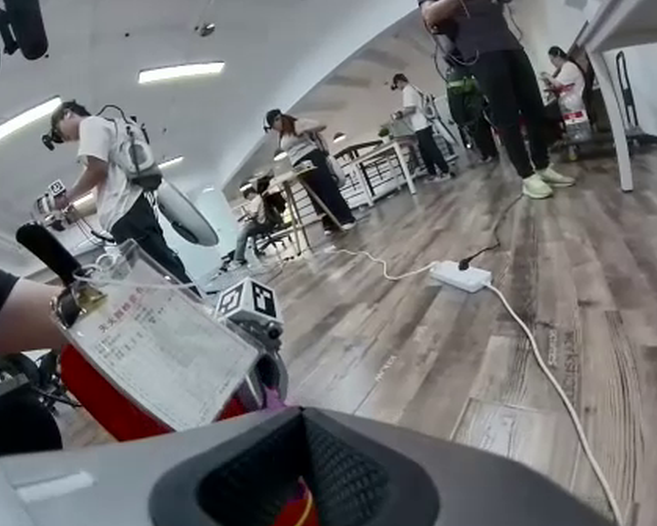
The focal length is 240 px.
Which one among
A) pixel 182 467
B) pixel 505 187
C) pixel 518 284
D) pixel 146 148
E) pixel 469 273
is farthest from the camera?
pixel 505 187

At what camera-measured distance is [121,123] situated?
84.0 centimetres

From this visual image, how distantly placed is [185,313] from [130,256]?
0.07 m

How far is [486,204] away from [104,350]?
180.7cm

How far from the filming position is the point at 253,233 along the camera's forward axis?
3756 millimetres

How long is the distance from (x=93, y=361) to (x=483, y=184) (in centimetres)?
263.6

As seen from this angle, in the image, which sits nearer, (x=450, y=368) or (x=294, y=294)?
(x=450, y=368)

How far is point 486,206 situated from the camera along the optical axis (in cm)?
137.7

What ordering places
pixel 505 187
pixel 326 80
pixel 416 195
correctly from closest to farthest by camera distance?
1. pixel 505 187
2. pixel 416 195
3. pixel 326 80

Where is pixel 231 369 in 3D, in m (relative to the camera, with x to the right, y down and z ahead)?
(-0.080, 0.087, 0.173)

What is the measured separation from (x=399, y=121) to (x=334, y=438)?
3.94 meters

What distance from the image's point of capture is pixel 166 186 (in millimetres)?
995

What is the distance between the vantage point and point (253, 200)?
3.69 meters

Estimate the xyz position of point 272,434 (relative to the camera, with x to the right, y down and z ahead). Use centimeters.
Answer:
(-2.1, 6.5, 7.5)

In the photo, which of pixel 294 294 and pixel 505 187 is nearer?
pixel 294 294

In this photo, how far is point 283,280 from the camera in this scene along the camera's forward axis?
5.698 ft

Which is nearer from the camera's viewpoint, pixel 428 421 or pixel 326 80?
pixel 428 421

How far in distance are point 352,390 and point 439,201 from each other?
6.528ft

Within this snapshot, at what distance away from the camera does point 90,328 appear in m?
0.12

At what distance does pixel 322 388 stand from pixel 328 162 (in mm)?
2267

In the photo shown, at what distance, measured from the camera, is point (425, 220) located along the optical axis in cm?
165.6

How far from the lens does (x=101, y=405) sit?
123 millimetres

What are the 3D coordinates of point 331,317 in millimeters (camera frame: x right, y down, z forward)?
(14, 208, 885)
